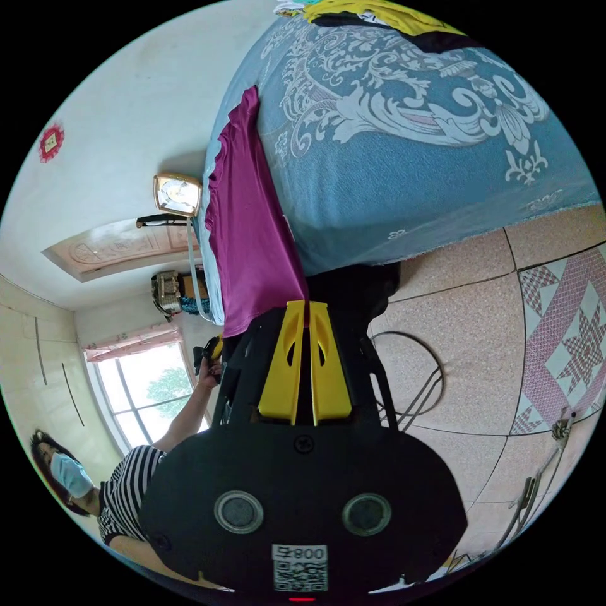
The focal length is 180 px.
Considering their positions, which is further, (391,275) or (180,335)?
(180,335)

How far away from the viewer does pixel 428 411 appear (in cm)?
65.8

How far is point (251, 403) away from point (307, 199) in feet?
0.71

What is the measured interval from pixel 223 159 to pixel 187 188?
2.504 ft

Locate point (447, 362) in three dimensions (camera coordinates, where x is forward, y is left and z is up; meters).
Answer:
(0.567, -0.589, -0.225)

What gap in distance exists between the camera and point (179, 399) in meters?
2.97

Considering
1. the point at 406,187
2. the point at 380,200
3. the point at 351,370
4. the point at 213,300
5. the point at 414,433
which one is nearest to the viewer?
the point at 351,370

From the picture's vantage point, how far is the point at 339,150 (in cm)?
13.3

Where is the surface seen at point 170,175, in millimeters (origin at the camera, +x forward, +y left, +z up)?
(787, 917, 903)

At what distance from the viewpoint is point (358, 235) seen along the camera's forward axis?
19.2 cm

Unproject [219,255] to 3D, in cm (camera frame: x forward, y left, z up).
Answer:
(68.5, 36.2, 22.5)

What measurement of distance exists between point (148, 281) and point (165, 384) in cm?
214.4

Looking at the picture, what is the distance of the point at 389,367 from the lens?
0.81 metres

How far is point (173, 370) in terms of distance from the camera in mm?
2988

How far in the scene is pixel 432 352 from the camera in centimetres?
61.7

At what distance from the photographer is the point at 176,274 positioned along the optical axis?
92.64 inches

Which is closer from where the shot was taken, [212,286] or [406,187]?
[406,187]

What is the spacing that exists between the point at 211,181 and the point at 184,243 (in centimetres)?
184.7

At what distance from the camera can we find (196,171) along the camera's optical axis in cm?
89.6

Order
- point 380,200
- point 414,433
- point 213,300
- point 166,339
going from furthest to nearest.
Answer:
point 166,339 > point 213,300 > point 414,433 > point 380,200

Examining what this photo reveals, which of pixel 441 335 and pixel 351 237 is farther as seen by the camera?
pixel 441 335

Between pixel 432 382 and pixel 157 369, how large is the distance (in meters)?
4.35

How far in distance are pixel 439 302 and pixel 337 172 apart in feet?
2.12
